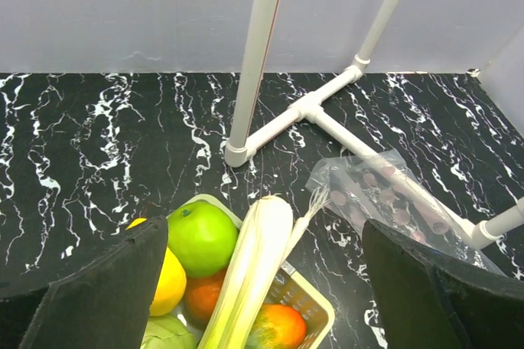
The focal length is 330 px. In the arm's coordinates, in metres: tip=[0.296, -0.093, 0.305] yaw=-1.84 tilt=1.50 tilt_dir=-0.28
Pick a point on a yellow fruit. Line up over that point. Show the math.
Yellow fruit: at (167, 284)
Going straight down, the gripper lands at: (223, 323)
Gap right in the image: about -0.052 m
Gap up in the image: about 0.028 m
Image right, in the arm's axes = (cos(yaw), sin(yaw)) = (cos(-1.84), sin(-1.84)) = (-0.266, -0.964)
Image up, in the arm's axes = (-sin(yaw), cos(yaw)) = (0.964, -0.266)
Move = gap right * image right + gap up * image up = -0.052 * (-0.266, -0.964) + 0.028 * (0.964, -0.266) = (0.041, 0.043) m
Goal = tip + move = (0.296, -0.093) + (0.041, 0.043) = (0.337, -0.050) m
Length of the move = sqrt(0.041^2 + 0.043^2) = 0.059 m
Already lined up (within 0.02 m)? 0.059 >= 0.02, so no
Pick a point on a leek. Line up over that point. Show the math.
Leek: at (256, 261)
Going straight down, the gripper lands at: (223, 323)
Gap right in the image: about 0.026 m
Gap up in the image: about 0.053 m
Image right, in the arm's axes = (cos(yaw), sin(yaw)) = (cos(-1.84), sin(-1.84)) = (-0.266, -0.964)
Image up, in the arm's axes = (-sin(yaw), cos(yaw)) = (0.964, -0.266)
Move = gap right * image right + gap up * image up = 0.026 * (-0.266, -0.964) + 0.053 * (0.964, -0.266) = (0.044, -0.039) m
Goal = tip + move = (0.296, -0.093) + (0.044, -0.039) = (0.340, -0.132) m
Length of the move = sqrt(0.044^2 + (-0.039)^2) = 0.059 m
Already lined up (within 0.02 m)? 0.059 >= 0.02, so no
